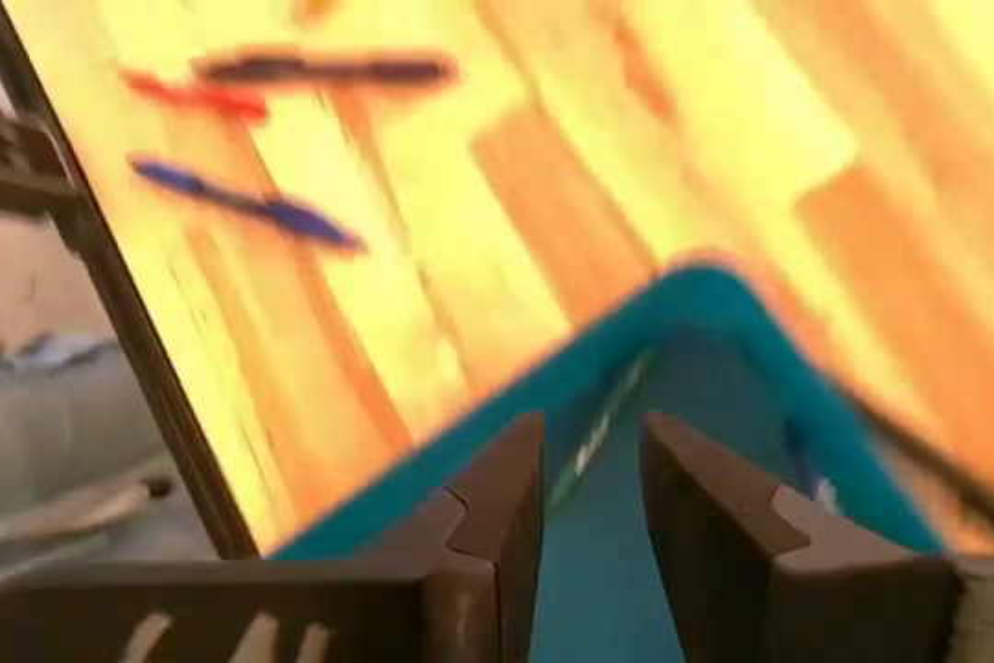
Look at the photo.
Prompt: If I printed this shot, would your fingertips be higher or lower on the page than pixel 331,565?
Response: Higher

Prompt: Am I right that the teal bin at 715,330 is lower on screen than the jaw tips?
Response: No

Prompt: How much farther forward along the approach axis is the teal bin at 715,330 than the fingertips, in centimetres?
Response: 13.0 centimetres

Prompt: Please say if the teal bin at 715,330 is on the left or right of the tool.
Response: Right

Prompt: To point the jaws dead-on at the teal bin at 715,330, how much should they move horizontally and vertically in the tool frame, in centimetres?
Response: Right 5.9 centimetres, down 2.7 centimetres

